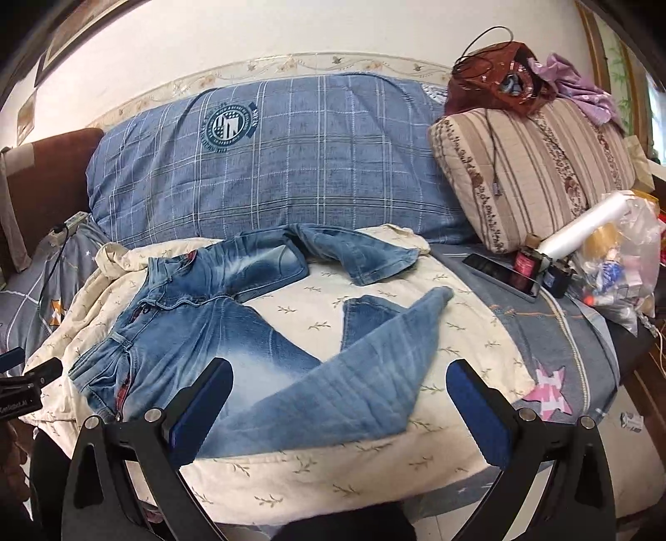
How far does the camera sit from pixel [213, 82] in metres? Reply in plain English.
Depth: 0.605 meters.

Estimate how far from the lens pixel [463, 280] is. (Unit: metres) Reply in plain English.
Approximately 0.387 meters.

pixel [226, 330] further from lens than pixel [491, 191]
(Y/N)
N

